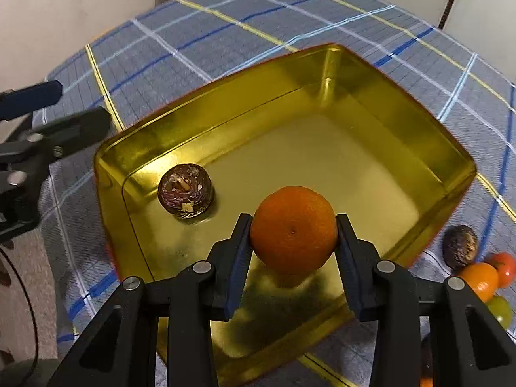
Q1. Would the orange fruit located at (293, 229) need a longer hook than the dark brown round fruit located at (185, 190) to pull it in to the camera?
A) no B) yes
A1. A

Q2. If you're looking at the orange fruit located at (293, 229) in the image and want to look at the dark brown round fruit located at (185, 190) next, which way do you shift your gaze, left or right?
A) left B) right
A2. A

Q3. Starting at the camera, which would the arm touch after the shorter straight move, the dark brown round fruit located at (185, 190) or the orange fruit located at (293, 229)?
A) the dark brown round fruit B) the orange fruit
A3. B

